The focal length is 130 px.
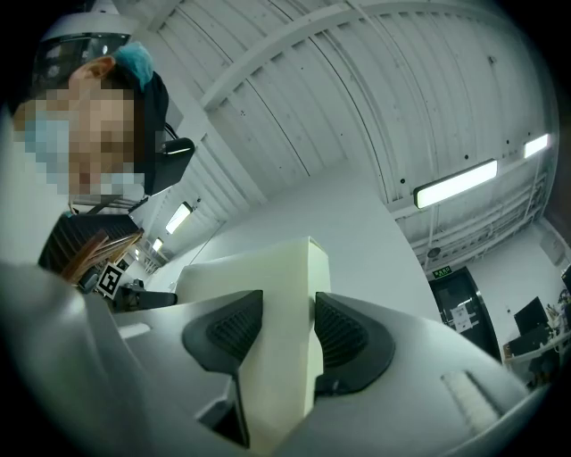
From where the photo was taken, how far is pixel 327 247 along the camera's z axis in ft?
1.617

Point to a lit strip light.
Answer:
(456, 183)

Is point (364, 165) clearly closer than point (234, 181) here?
Yes

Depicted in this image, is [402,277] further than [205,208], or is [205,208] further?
[205,208]

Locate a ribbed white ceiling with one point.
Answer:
[294,97]

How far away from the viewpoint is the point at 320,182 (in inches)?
43.29

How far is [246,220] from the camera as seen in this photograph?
144.5 cm

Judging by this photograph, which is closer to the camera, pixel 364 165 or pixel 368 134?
pixel 368 134

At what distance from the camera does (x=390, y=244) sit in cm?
34.7

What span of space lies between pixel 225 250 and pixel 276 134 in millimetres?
1267

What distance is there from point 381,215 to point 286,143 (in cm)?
124.7

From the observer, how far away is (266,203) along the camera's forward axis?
155.7 cm

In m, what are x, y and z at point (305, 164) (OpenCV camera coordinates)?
(0.195, -0.676, 1.398)

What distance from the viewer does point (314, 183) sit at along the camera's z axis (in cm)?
116.4

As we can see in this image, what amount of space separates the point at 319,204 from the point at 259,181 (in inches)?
37.49

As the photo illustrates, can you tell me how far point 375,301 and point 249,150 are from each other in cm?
169.4

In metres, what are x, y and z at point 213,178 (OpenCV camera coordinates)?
(-1.075, -0.698, 1.749)

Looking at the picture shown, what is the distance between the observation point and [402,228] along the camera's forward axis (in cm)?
149.7

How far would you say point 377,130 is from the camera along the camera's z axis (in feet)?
3.303
